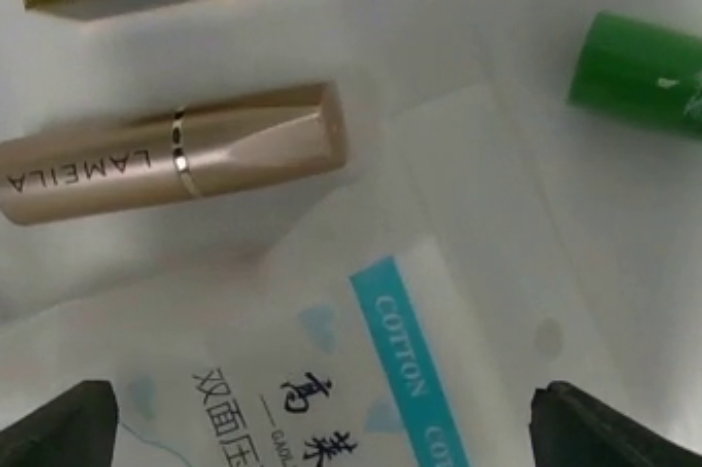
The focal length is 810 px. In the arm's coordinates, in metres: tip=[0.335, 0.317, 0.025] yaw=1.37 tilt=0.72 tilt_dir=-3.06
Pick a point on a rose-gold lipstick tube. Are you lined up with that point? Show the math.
Rose-gold lipstick tube: pixel (276, 136)
Spot straight below the gripper: (328, 394)
Gap right in the picture ≈ -0.015 m
Gap up in the picture ≈ 0.048 m
Picture right, in the arm's axes = (cos(yaw), sin(yaw)) = (cos(1.37), sin(1.37)) = (0.199, 0.980)
Picture up, in the arm's axes = (-sin(yaw), cos(yaw)) = (-0.980, 0.199)
Move = gap right × picture right + gap up × picture up = -0.015 × (0.199, 0.980) + 0.048 × (-0.980, 0.199) = (-0.050, -0.005) m
New position = tip + move = (0.335, 0.317) + (-0.050, -0.005) = (0.285, 0.312) m
Distance to move = √((-0.050)² + (-0.005)²) = 0.050 m
Lined up (within 0.02 m)? 0.050 ≥ 0.02, so no
